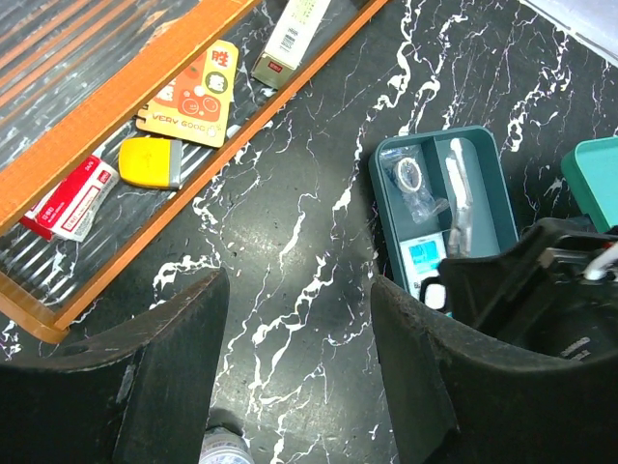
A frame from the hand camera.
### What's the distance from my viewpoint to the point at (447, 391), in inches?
2.7 inches

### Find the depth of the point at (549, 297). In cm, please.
19.2 centimetres

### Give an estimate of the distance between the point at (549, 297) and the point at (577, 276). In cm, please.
1.6 centimetres

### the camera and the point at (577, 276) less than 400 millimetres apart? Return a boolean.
true

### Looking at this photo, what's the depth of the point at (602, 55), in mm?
527 millimetres

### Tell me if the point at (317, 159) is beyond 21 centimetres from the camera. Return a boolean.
true

